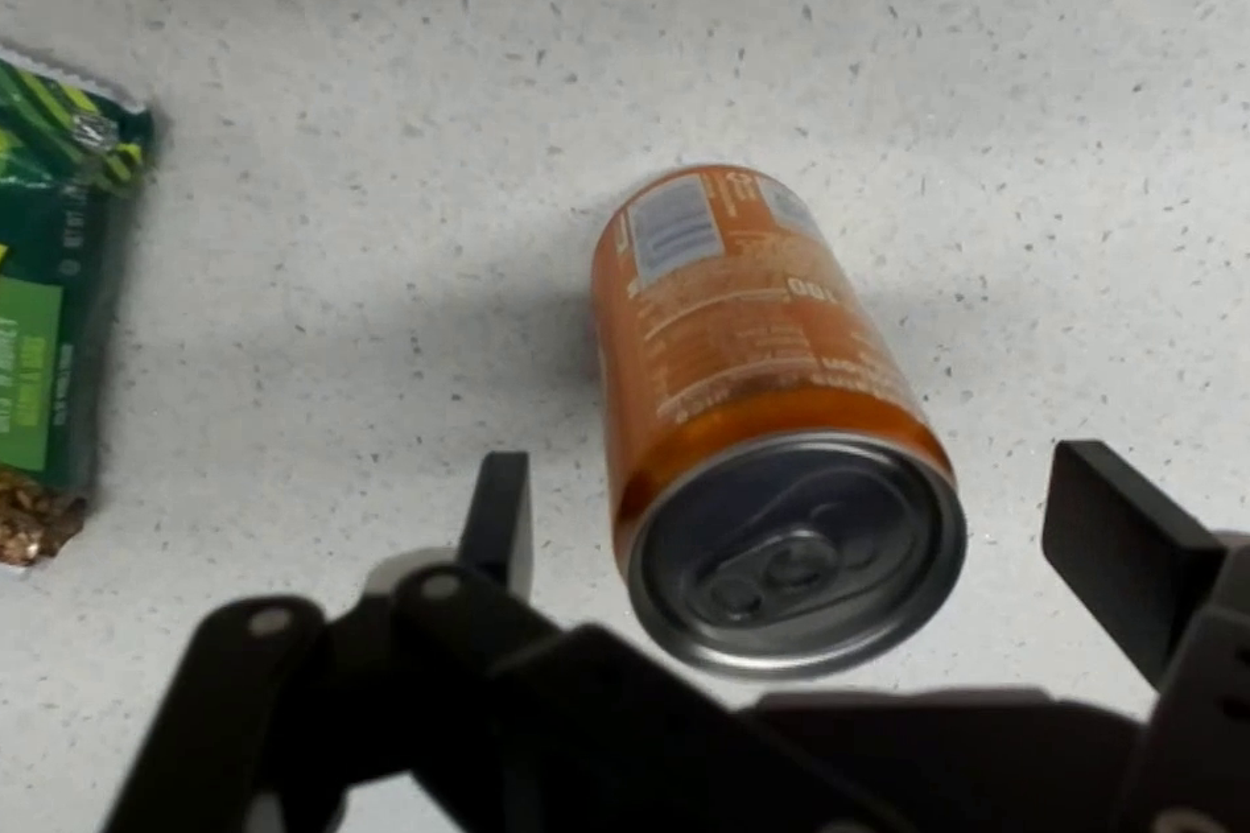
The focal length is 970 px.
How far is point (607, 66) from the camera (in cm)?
21.3
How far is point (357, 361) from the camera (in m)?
0.247
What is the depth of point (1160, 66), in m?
0.220
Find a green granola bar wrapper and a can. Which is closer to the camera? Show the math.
Green granola bar wrapper: at (16, 140), depth ≈ 19.4 cm
Can: at (779, 470), depth ≈ 14.9 cm
Depths: 14.9 < 19.4
Answer: can
